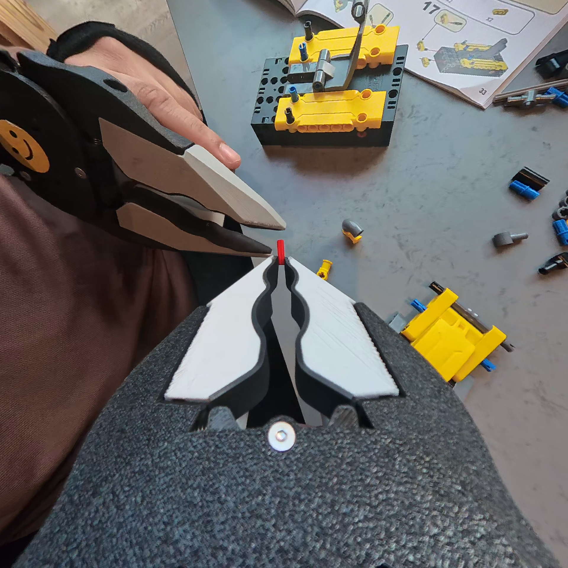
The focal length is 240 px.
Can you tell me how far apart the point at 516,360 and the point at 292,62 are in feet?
0.818

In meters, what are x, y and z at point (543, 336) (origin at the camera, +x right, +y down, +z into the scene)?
(0.153, 0.031, 0.141)

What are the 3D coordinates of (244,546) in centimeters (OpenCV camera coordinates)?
(-0.6, 4.2, 3.8)

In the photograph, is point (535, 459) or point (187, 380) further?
point (535, 459)

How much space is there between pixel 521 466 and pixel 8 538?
392 millimetres

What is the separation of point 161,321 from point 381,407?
9.73 inches

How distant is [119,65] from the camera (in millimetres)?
135

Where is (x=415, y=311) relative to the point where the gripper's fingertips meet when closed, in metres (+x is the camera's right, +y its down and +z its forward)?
(0.089, 0.032, 0.008)

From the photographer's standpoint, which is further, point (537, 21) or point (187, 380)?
point (537, 21)

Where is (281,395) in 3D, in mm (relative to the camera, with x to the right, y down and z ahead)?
(-2, 86, 184)

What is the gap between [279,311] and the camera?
0.186m

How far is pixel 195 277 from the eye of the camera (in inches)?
12.50

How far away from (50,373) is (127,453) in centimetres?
18.8

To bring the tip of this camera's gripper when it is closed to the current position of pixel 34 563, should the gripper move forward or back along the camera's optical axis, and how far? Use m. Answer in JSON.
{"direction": "back", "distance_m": 0.114}

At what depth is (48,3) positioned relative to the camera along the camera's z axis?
1.606 meters

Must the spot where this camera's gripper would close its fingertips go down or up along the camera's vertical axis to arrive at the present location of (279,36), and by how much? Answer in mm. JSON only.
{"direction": "up", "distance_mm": 213}

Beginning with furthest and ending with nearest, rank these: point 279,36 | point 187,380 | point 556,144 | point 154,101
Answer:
point 279,36
point 556,144
point 154,101
point 187,380

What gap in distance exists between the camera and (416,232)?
0.549ft

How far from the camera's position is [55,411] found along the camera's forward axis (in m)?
0.176

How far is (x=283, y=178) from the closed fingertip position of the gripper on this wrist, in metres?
0.089

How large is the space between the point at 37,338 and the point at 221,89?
26.2 centimetres

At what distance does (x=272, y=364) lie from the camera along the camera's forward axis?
0.188 metres

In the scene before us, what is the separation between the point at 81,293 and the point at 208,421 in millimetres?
209

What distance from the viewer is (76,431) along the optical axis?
0.186 metres

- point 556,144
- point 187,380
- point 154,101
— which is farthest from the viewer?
point 556,144

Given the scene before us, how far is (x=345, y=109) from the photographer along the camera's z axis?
158mm

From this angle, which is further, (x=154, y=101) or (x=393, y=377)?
(x=154, y=101)
